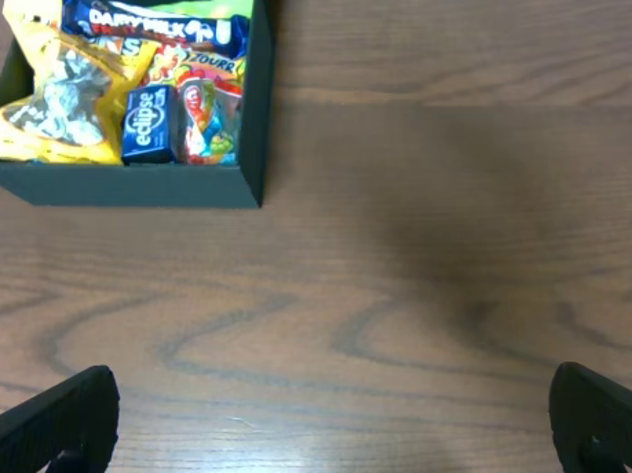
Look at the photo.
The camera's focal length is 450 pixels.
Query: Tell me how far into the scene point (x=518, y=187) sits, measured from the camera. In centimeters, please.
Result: 37.2 cm or so.
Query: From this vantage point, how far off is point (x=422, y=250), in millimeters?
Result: It's about 360 mm away.
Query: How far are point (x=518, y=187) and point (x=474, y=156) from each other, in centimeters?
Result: 4.6 cm or so.
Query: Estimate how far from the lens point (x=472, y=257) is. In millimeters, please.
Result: About 356 mm.
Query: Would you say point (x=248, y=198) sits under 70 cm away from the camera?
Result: yes
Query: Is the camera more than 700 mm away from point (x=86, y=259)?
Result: no
